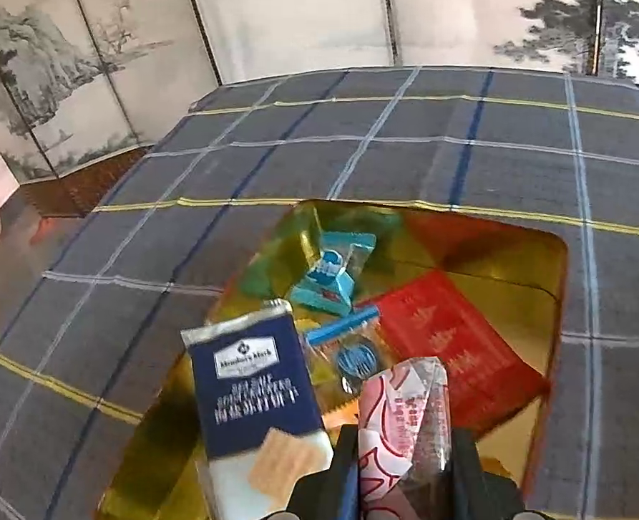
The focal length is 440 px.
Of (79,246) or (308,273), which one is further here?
(79,246)

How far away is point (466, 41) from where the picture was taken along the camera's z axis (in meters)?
0.950

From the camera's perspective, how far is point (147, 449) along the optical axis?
0.659ft

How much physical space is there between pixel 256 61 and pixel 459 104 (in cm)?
84.6

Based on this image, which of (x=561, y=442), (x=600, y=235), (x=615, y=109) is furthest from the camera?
(x=615, y=109)

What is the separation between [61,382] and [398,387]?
12.64 inches

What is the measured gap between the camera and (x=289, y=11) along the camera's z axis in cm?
102.8

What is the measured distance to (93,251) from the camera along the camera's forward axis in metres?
0.439

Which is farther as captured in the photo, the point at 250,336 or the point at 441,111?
the point at 441,111

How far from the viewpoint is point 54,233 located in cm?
201.8

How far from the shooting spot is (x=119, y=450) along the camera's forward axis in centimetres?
25.0

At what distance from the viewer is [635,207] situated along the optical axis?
0.945ft

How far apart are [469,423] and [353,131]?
355 millimetres

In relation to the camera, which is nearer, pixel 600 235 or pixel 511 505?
pixel 511 505

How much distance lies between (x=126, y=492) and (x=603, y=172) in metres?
0.427

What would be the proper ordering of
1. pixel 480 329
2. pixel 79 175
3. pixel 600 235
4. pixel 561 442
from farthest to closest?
1. pixel 79 175
2. pixel 600 235
3. pixel 480 329
4. pixel 561 442

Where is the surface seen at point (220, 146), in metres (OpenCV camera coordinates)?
(-0.126, -0.142, 0.530)

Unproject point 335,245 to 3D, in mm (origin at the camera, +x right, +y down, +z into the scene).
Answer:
(11, -10, 291)

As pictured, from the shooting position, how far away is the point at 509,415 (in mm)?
196

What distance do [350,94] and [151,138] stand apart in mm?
1193

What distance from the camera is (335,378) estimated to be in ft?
0.734

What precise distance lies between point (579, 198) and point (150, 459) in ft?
1.157

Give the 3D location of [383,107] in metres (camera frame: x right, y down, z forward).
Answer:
(0.069, -0.184, 0.502)
